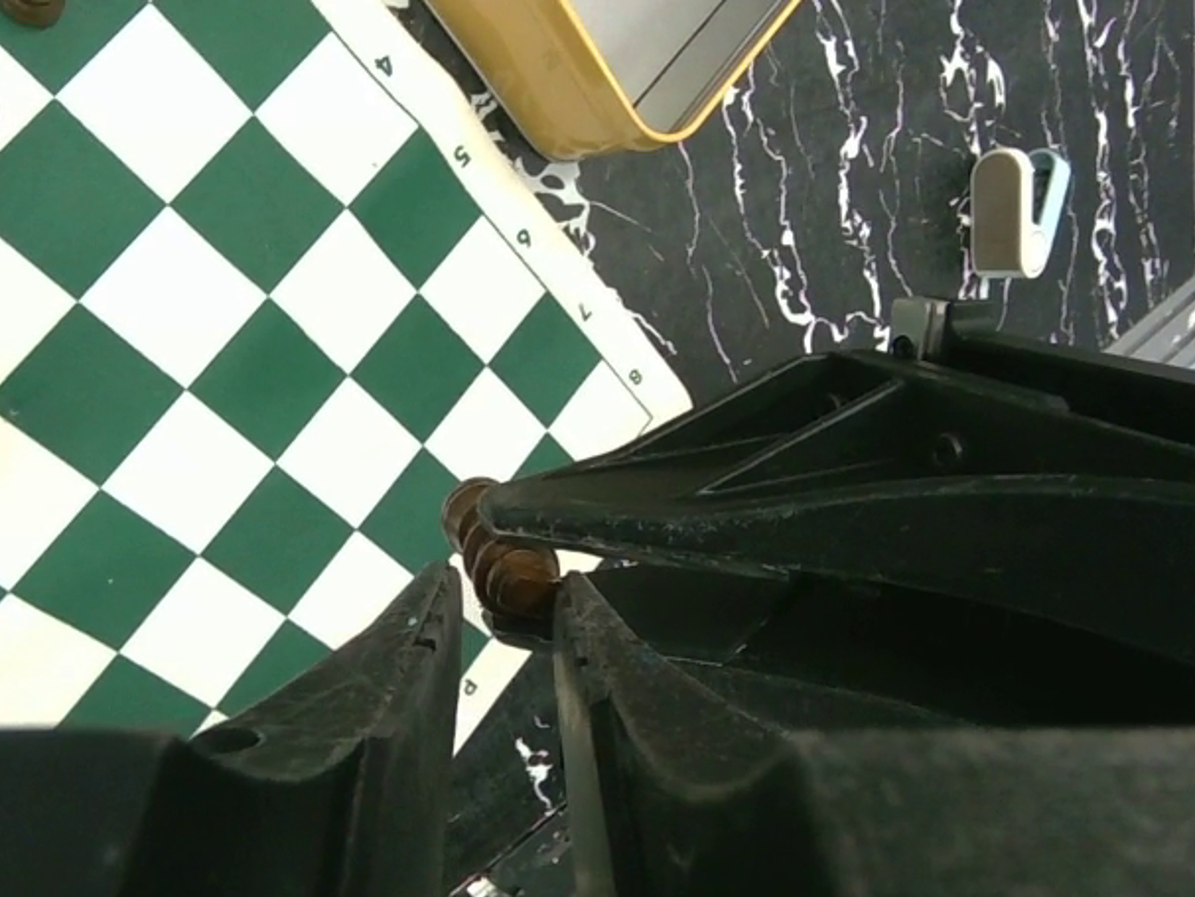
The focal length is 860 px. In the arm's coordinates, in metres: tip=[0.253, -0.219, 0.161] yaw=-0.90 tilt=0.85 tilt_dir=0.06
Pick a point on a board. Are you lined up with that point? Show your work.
Board: at (105, 413)
Spot straight below the gripper: (259, 454)
Offset right in the picture ≈ -0.043 m
Offset up in the picture ≈ 0.016 m
Picture right, in the arm's axes = (cos(yaw), sin(yaw)) = (cos(-0.90), sin(-0.90)) = (0.622, -0.783)
Picture up, in the arm's axes = (-sin(yaw), cos(yaw)) = (0.783, 0.622)
Move = offset right · picture right + offset up · picture up = -0.043 · (0.622, -0.783) + 0.016 · (0.783, 0.622) = (-0.014, 0.044) m
Goal = tip + move = (0.253, -0.219) + (-0.014, 0.044) = (0.239, -0.175) m
Distance to move = √((-0.014)² + 0.044²) = 0.046 m
Lined up (within 0.02 m)? 0.046 ≥ 0.02, so no
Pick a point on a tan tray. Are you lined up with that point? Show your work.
Tan tray: at (592, 54)
Spot straight below the gripper: (259, 454)
Offset right in the picture ≈ 0.084 m
Offset up in the picture ≈ 0.116 m
Picture right, in the arm's axes = (cos(yaw), sin(yaw)) = (cos(-0.90), sin(-0.90)) = (0.622, -0.783)
Picture up, in the arm's axes = (-sin(yaw), cos(yaw)) = (0.783, 0.622)
Move = offset right · picture right + offset up · picture up = 0.084 · (0.622, -0.783) + 0.116 · (0.783, 0.622) = (0.143, 0.006) m
Goal = tip + move = (0.253, -0.219) + (0.143, 0.006) = (0.396, -0.213) m
Distance to move = √(0.143² + 0.006²) = 0.143 m
Lined up (within 0.02 m)? 0.143 ≥ 0.02, so no
